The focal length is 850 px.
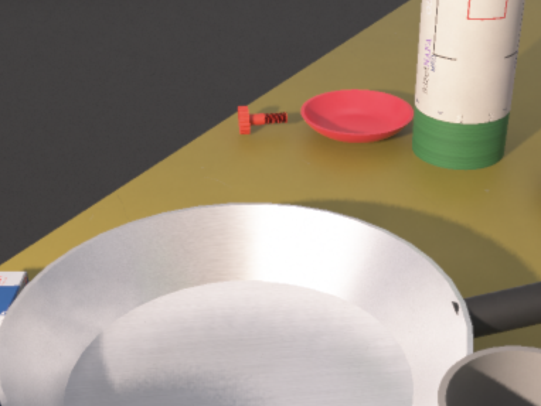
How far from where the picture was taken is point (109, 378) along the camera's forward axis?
18.08 inches

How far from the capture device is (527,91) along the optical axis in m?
0.804

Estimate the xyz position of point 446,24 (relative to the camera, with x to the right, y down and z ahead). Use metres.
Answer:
(0.128, -0.130, 0.618)

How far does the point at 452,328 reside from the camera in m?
0.435

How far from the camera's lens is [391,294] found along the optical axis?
0.492 meters

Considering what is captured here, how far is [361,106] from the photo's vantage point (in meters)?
0.760

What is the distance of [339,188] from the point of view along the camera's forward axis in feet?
2.118

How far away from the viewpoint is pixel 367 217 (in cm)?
60.8

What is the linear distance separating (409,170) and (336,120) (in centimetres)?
10.2

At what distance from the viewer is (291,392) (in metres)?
0.444

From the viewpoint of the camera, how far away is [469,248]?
0.569 meters

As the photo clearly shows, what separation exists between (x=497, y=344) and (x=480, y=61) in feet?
0.773

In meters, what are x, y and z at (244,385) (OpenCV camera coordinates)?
(-0.014, 0.098, 0.451)

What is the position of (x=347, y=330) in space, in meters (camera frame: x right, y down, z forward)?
(0.045, 0.074, 0.489)
